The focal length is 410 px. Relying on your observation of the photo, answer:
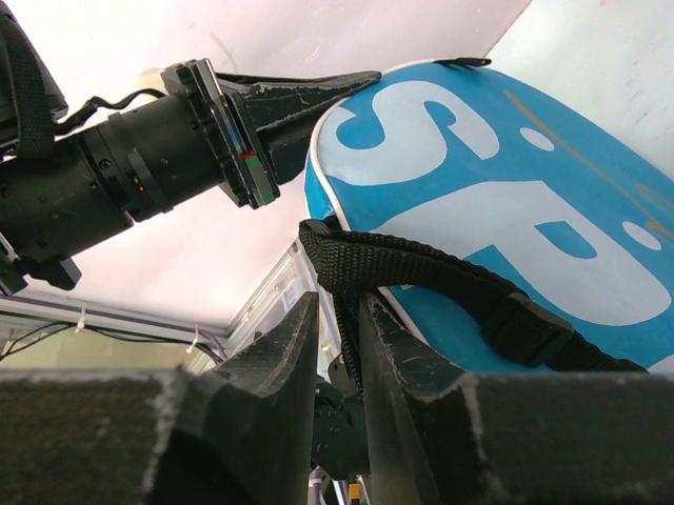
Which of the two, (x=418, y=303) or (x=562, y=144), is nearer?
(x=418, y=303)

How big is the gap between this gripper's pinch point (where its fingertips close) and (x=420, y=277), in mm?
35

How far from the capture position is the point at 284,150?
0.753 ft

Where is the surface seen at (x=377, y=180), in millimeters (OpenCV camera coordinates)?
(15, -31, 171)

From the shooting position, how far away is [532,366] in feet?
0.399

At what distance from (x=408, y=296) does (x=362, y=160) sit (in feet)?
0.232

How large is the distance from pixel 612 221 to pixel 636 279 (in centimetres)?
3.3

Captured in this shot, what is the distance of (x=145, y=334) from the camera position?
0.610 meters

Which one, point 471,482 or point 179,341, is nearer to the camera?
point 471,482

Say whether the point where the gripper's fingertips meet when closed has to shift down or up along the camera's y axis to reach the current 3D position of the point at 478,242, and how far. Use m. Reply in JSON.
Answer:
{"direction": "up", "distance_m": 0.022}

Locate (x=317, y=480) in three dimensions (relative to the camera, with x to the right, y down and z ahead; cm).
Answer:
(-2.5, 23.5, 42.7)

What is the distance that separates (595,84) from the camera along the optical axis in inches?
12.83

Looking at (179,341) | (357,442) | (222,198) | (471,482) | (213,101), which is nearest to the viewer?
(471,482)

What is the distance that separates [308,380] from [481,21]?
1.656ft

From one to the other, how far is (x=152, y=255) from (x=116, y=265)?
0.048m

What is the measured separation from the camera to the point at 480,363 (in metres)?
0.123

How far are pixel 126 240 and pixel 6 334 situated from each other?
18.8cm

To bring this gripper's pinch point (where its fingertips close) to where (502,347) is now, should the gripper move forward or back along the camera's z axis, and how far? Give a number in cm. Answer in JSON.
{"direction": "back", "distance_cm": 2.5}

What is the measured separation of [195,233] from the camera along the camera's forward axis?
557 millimetres

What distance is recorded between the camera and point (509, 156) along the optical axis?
0.621 ft

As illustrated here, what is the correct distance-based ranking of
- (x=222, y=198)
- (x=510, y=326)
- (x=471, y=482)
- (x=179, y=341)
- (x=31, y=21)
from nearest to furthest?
1. (x=471, y=482)
2. (x=510, y=326)
3. (x=31, y=21)
4. (x=222, y=198)
5. (x=179, y=341)

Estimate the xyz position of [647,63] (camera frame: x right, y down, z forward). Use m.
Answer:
(0.225, -0.141, 0.300)

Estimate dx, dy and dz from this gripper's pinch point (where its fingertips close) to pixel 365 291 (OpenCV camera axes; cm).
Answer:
(0.9, -0.5, -1.3)

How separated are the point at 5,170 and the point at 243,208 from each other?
14.36 inches

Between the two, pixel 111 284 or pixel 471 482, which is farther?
pixel 111 284

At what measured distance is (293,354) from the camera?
3.51 inches

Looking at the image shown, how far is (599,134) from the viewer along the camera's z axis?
23.4 centimetres
